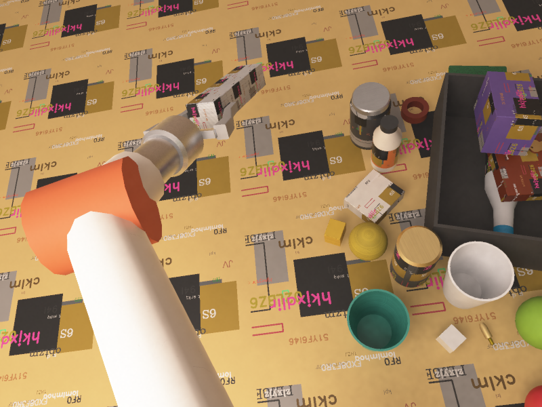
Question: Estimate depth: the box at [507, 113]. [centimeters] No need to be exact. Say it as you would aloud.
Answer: sixty-six centimetres

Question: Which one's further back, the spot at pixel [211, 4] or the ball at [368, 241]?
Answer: the spot at pixel [211, 4]

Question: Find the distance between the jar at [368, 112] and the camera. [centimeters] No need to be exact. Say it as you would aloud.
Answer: seventy-seven centimetres

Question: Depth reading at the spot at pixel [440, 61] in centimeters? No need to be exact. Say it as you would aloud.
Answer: ninety-four centimetres

